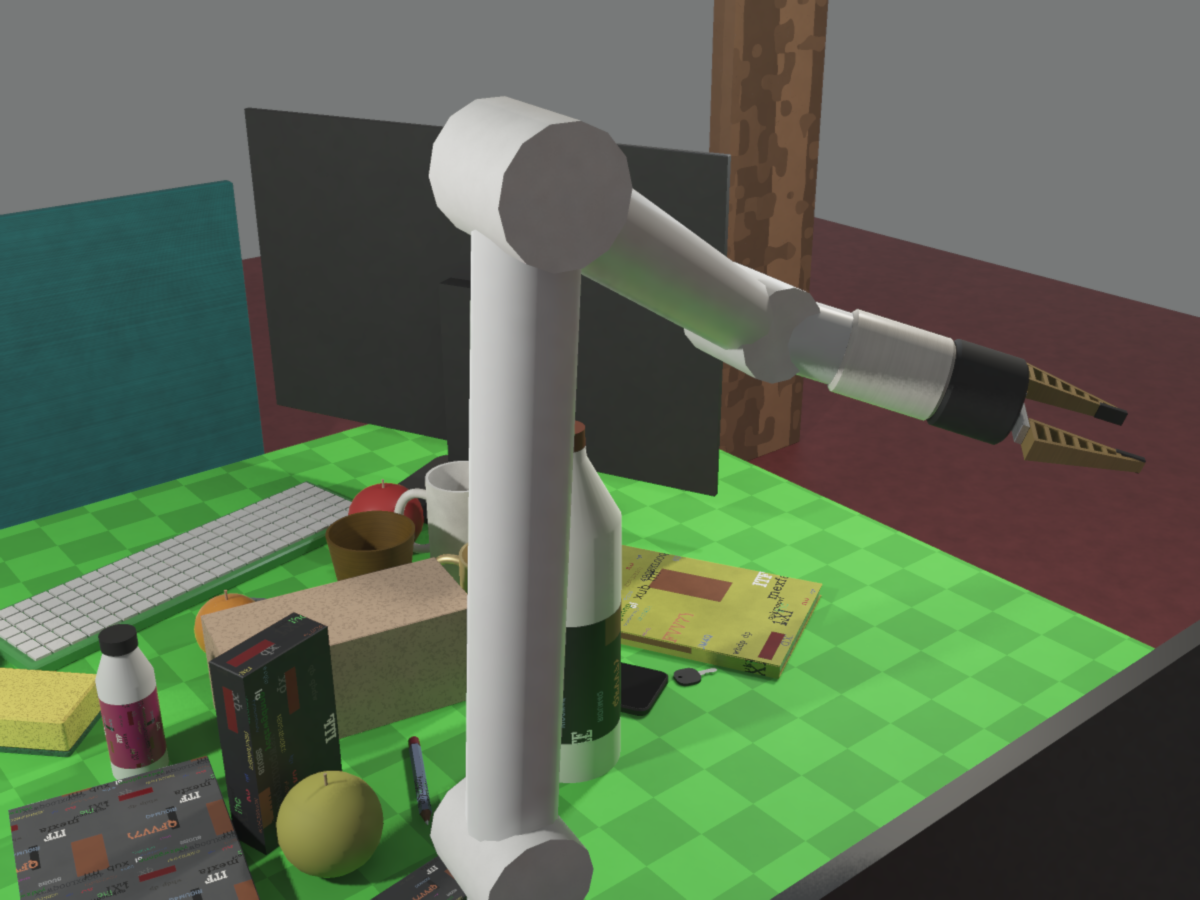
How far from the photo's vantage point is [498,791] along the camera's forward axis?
0.764 m

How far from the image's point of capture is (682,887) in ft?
3.332

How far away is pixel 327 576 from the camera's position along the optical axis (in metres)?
1.452

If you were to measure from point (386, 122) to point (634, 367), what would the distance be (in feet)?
1.277

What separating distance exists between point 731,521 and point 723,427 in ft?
7.440

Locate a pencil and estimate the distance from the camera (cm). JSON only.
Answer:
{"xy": [420, 779], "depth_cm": 111.9}

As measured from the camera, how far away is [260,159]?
1574 millimetres

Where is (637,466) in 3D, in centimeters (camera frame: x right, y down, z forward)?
(4.2, 1.9, 149.6)

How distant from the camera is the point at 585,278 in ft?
4.708

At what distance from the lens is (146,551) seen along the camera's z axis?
1470 millimetres

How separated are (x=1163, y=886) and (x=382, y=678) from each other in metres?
0.756

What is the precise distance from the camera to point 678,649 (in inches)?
51.28

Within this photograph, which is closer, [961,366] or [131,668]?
[961,366]

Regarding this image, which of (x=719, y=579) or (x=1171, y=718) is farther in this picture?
(x=719, y=579)

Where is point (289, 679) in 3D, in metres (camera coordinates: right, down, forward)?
(-0.239, 0.177, 1.021)

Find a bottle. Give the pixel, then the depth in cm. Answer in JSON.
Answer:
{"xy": [129, 704], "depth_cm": 109.9}

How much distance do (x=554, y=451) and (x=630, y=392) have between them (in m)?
0.780

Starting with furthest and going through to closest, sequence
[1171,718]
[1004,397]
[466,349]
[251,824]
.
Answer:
1. [466,349]
2. [1171,718]
3. [251,824]
4. [1004,397]

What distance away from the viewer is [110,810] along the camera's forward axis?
3.454 ft
